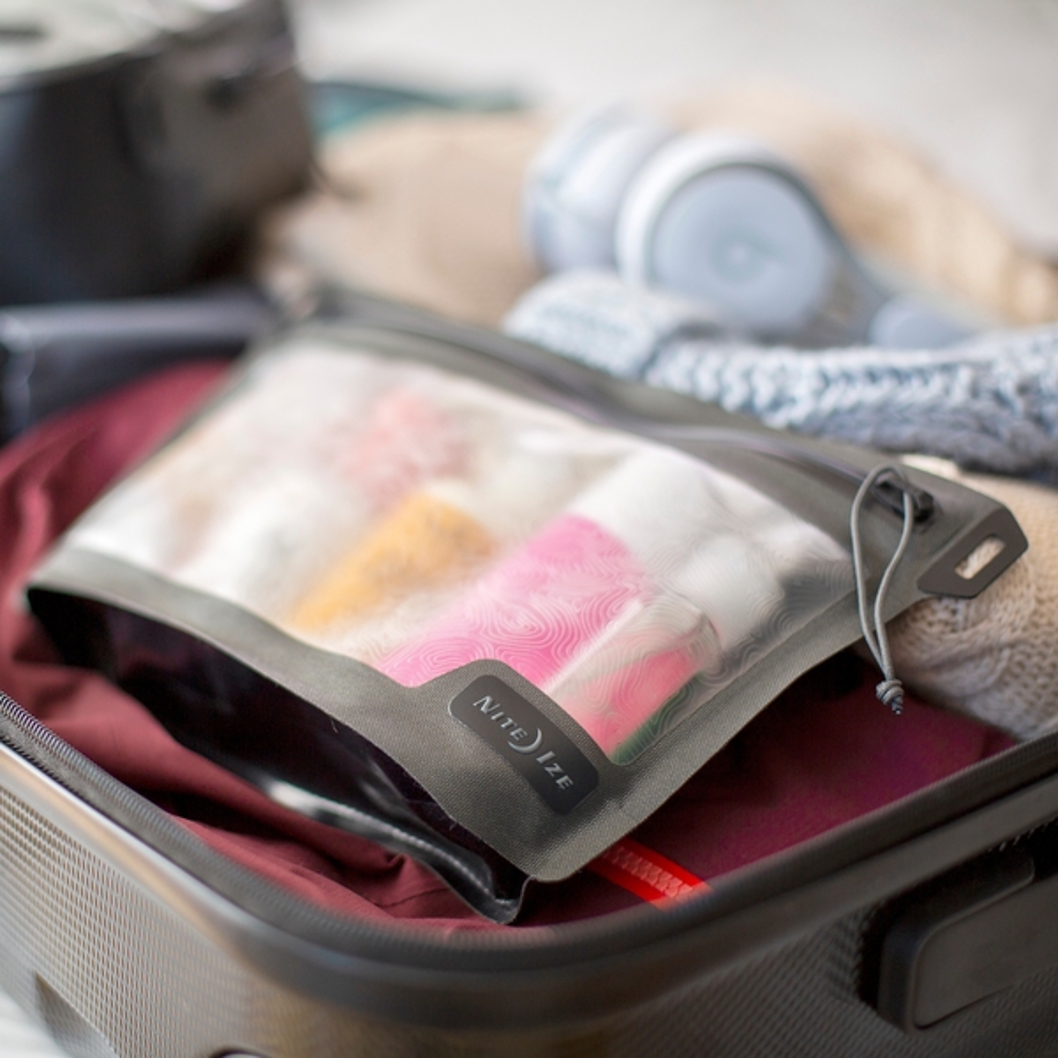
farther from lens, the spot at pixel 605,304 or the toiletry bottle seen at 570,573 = the spot at pixel 605,304
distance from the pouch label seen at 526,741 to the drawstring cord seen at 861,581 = 9 centimeters
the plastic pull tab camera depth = 44 centimeters
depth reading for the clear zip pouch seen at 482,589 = 45 centimeters
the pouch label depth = 41 centimeters
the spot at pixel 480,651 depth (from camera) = 43 centimeters
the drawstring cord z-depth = 43 centimeters
